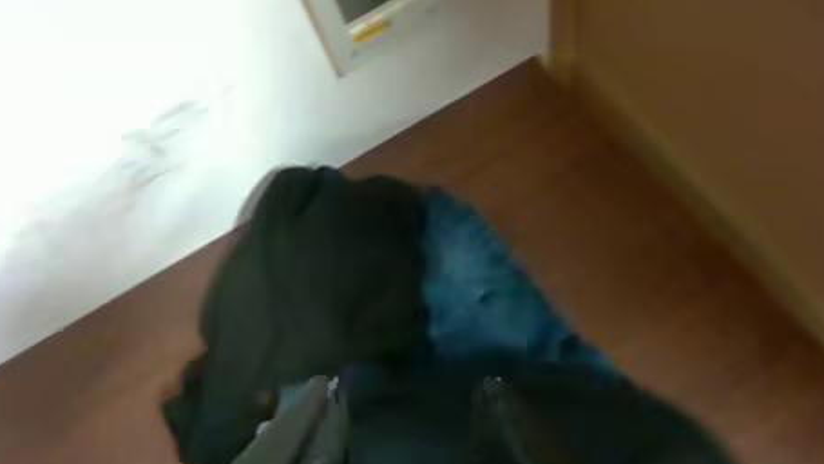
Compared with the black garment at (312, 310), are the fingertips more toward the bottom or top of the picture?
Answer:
The fingertips are nearer the bottom of the picture than the black garment at (312, 310).
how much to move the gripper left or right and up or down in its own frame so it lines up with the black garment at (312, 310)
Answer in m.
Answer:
Move 0.081 m to the left and 0.226 m down.
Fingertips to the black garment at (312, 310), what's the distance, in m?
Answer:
Looks like 0.414 m.
